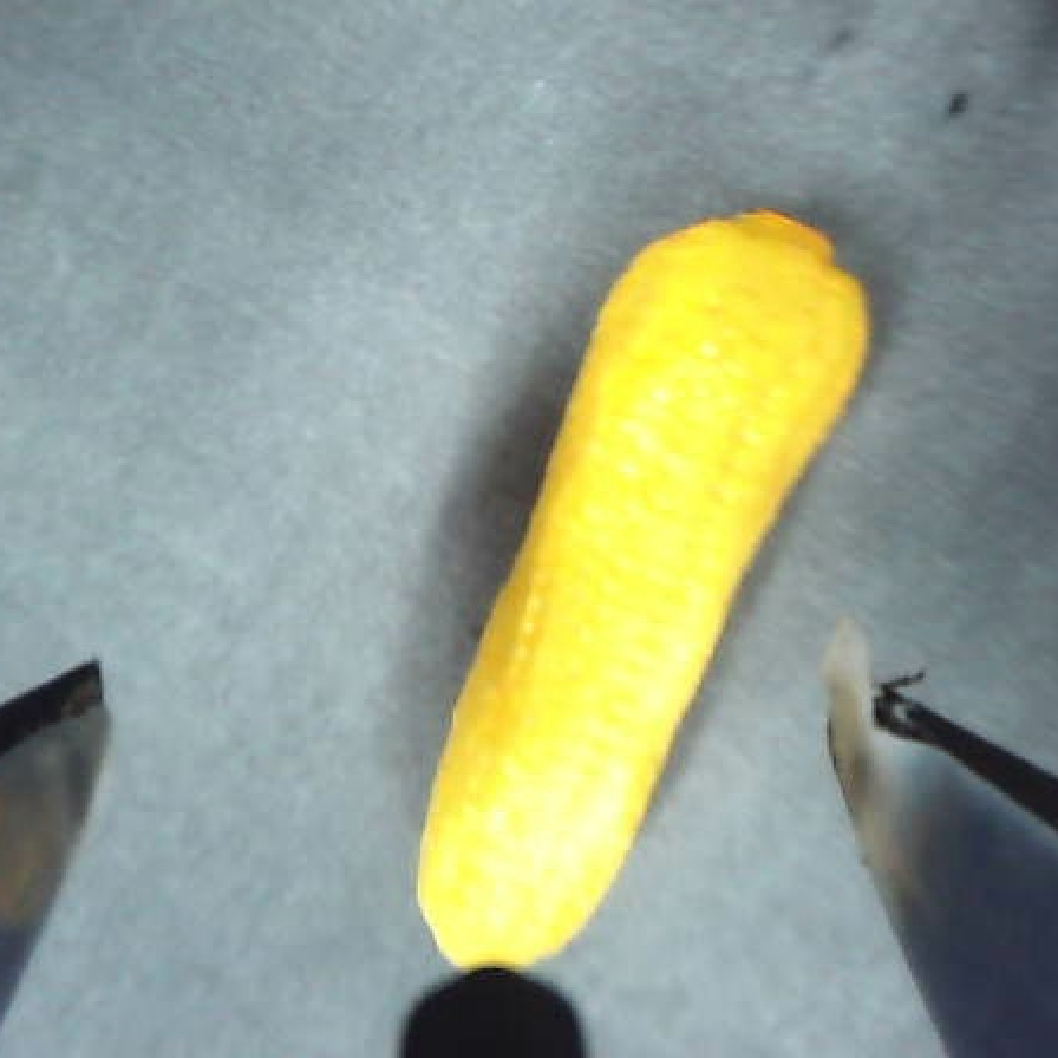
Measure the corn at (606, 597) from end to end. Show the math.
Actual size: about 13.3 cm
Edge pixels: (439, 944), (788, 221)
Apparent size = sqrt((788 - 439)^2 + (944 - 221)^2) = 803 px
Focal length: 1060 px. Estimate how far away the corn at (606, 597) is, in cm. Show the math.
Distance = focal length * actual size / apparent size = 1060 * 13.3 / 803 = 17.6 cm
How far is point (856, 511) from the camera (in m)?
0.199
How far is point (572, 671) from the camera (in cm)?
16.8
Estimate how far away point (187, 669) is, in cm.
21.1
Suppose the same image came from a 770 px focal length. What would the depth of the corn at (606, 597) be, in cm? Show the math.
Distance = focal length * actual size / apparent size = 770 * 13.3 / 803 = 12.8 cm
